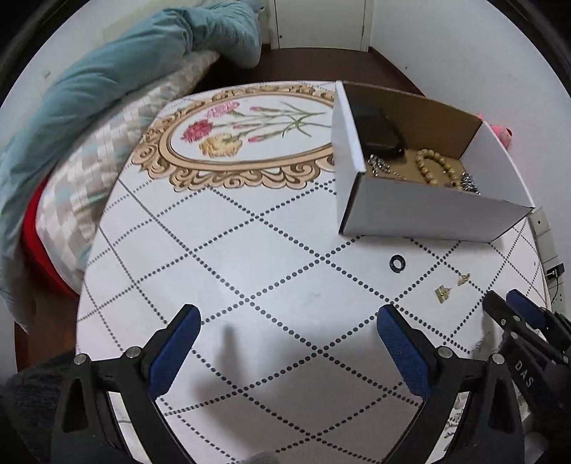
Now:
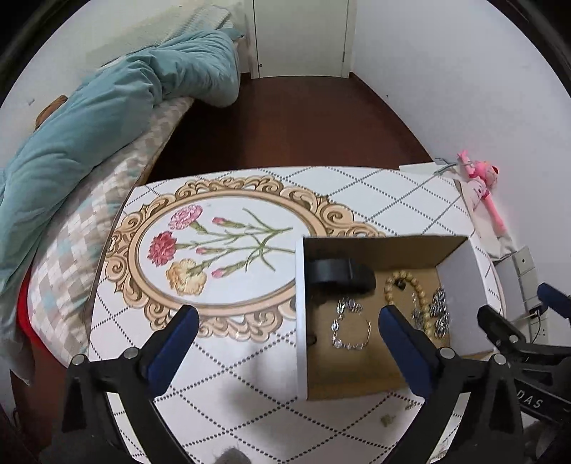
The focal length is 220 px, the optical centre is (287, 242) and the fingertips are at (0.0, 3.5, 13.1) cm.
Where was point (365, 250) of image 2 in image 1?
[396, 108]
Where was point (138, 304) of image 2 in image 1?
[163, 175]
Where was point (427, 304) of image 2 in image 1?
[458, 180]
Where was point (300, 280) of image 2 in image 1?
[347, 111]
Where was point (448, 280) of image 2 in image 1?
[473, 166]
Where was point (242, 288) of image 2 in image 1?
[278, 148]
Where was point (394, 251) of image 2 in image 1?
[422, 122]
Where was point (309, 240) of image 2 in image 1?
[351, 86]
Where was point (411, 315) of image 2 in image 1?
[444, 185]
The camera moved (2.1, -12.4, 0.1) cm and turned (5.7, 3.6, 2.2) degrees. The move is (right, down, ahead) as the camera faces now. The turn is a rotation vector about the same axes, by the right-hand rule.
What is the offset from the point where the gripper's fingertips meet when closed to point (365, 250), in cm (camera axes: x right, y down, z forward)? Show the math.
Match in image 1: (396, 108)
Lens distortion: too large to triangulate
Estimated depth ≈ 18.2 cm
Right of the camera ≈ 6.8 cm
Down from the camera ≈ 0.7 cm
From the fingertips = (right, down, depth) - fingertips = (6.8, 0.7, 18.2) - (0.0, 3.5, 13.1) = (6.8, -2.8, 5.1) cm
Is that point where the fingertips would close? no
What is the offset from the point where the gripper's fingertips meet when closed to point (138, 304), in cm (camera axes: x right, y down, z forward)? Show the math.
Match in image 1: (163, 175)
Lens distortion: too large to triangulate
Estimated depth ≈ 20.8 cm
Right of the camera ≈ -17.7 cm
Down from the camera ≈ 7.4 cm
From the fingertips = (right, down, depth) - fingertips = (-17.7, 7.4, 20.8) - (0.0, 3.5, 13.1) = (-17.7, 3.9, 7.7) cm
Is that point where the fingertips would close? no
